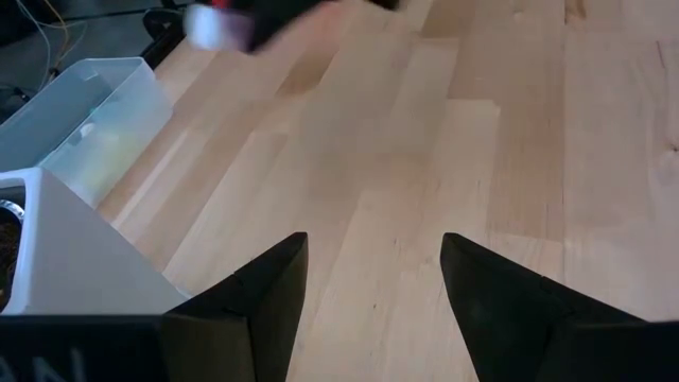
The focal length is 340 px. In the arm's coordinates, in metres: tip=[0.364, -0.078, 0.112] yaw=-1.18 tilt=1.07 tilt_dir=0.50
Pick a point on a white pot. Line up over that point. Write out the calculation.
White pot: at (83, 275)
Going straight down, the gripper lands at: (401, 360)
Gap right in the picture ≈ -0.123 m
Gap up in the picture ≈ 0.009 m
Picture right, in the arm's axes = (cos(yaw), sin(yaw)) = (cos(-1.18), sin(-1.18)) = (0.381, -0.925)
Picture up, in the arm's axes = (-sin(yaw), cos(yaw)) = (0.925, 0.381)
Move = gap right × picture right + gap up × picture up = -0.123 × (0.381, -0.925) + 0.009 × (0.925, 0.381) = (-0.039, 0.117) m
Goal = tip + move = (0.364, -0.078) + (-0.039, 0.117) = (0.325, 0.039) m
Length of the move = √((-0.039)² + 0.117²) = 0.123 m
Lined up before the move (within 0.02 m)? 0.123 ≥ 0.02, so no
